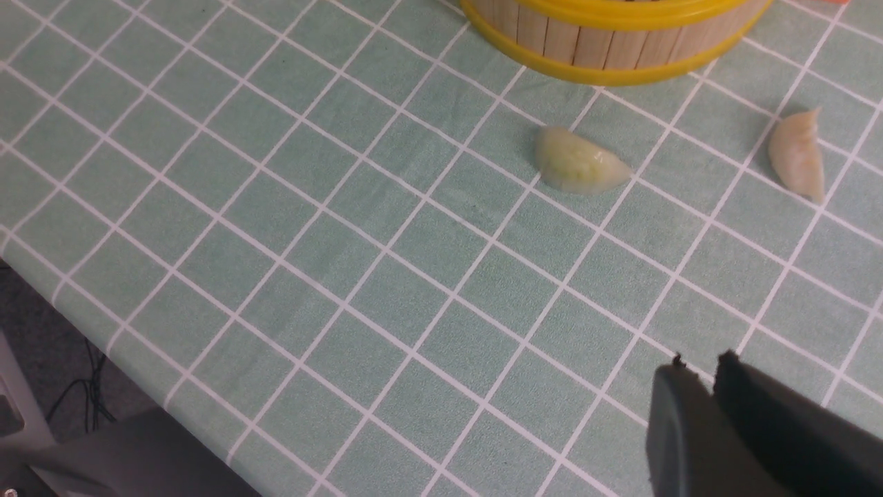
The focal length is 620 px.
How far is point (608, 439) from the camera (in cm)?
32.6
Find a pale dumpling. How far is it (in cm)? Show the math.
Pixel: (795, 156)
Endpoints: (793, 114), (798, 193)
Apparent size = sqrt((798 - 793)^2 + (193 - 114)^2) = 79 px
Real size ≈ 4.4 cm
Distance = focal length * real size / apparent size = 620 * 4.4 / 79 = 34.5 cm
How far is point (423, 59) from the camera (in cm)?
40.1
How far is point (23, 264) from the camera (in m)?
0.375
